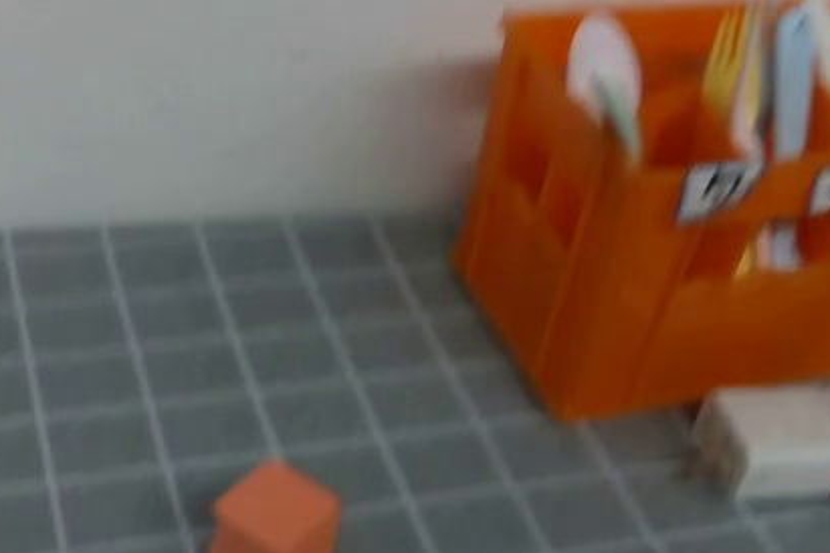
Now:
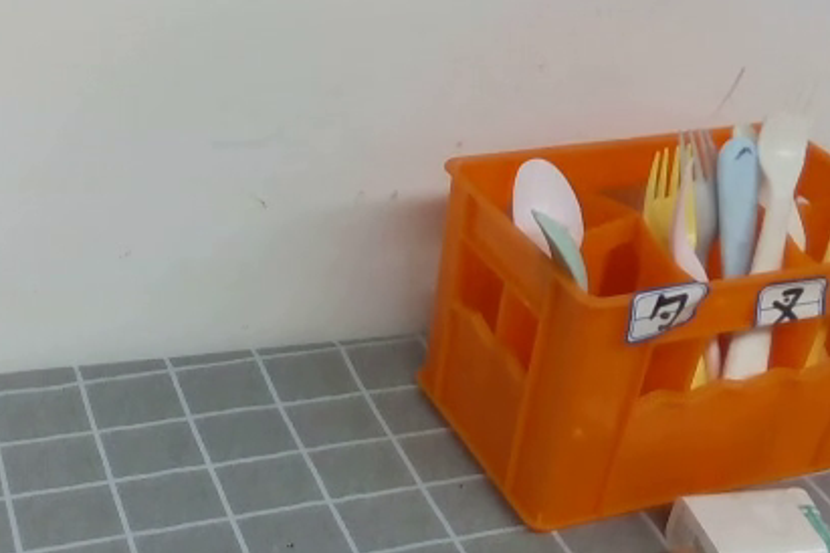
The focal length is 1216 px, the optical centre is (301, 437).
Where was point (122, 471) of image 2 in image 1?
[145, 338]
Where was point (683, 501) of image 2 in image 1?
[716, 395]
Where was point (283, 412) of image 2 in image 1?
[312, 286]
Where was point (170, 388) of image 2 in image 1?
[198, 254]
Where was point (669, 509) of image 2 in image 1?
[700, 404]
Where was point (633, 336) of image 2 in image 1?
[682, 216]
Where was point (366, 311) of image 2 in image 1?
[402, 182]
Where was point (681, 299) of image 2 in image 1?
[735, 178]
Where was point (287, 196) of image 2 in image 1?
[327, 55]
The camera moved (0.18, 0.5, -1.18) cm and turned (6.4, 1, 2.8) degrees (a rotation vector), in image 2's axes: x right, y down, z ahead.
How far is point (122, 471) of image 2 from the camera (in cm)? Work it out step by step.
Same point in image 1: (145, 338)
Lens distortion: small
Without the rotation = (145, 338) rotated by (-6.4, -1, -2.8) degrees = (122, 482)
Shift in y = 482 - 471 = 11 px
Pixels from centre = 482 - 437 = 45 px
Depth = (focal length * move down - pixels from centre * move ahead) / shift = (1216 * 0.5 - 45 * (-1.18)) / 11 = (608 - (-53.1)) / 11 = 661.1 / 11 = 60.1 cm
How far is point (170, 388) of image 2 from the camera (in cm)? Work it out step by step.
Same point in image 1: (198, 254)
Lens distortion: small
Without the rotation = (198, 254) rotated by (-6.4, -1, -2.8) degrees = (172, 397)
Shift in y = 397 - 388 = 9 px, too small to triangulate
Depth: about 66.5 cm
